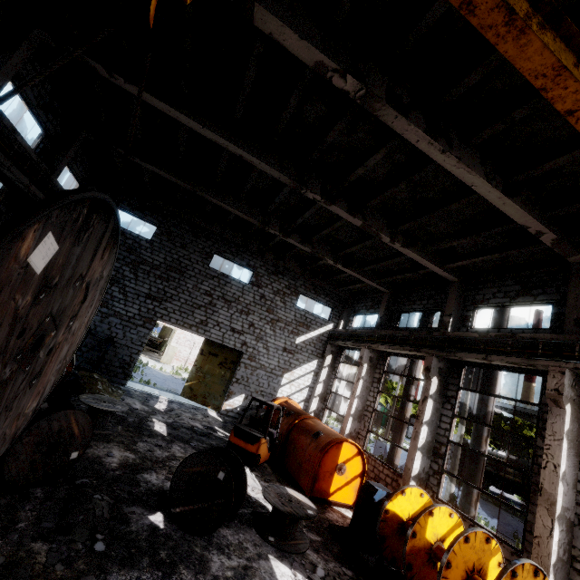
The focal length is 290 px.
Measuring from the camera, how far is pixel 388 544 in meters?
7.37

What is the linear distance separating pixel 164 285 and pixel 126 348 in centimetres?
403

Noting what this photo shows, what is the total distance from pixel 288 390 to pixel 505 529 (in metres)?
14.9

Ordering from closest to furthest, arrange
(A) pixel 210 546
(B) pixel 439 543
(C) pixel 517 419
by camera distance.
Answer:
(A) pixel 210 546
(B) pixel 439 543
(C) pixel 517 419

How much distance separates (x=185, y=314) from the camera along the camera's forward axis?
17359mm

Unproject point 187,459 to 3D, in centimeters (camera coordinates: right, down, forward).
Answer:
(-236, 390, 666)

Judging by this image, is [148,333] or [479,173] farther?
[148,333]

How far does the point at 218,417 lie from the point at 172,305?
277 inches

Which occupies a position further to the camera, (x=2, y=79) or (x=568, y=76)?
(x=2, y=79)

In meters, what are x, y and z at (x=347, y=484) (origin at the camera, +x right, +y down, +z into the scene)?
(2.13, 7.20, 10.73)

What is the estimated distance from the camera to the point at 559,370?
814 centimetres

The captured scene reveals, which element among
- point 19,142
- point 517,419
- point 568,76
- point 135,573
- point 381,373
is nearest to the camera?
point 568,76

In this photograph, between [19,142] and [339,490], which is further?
[339,490]

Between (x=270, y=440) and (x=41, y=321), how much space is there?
12.8 meters

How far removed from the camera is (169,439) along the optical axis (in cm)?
1070

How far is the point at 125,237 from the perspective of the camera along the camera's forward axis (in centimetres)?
1662

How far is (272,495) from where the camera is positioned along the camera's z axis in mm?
7598

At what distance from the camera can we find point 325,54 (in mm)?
6117

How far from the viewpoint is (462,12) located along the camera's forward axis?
3.17m

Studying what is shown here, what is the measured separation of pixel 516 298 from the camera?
36.3 ft

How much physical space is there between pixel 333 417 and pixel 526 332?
109ft

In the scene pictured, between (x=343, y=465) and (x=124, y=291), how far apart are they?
14.1 m

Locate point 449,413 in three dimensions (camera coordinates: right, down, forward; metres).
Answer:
(6.32, 4.92, 11.52)
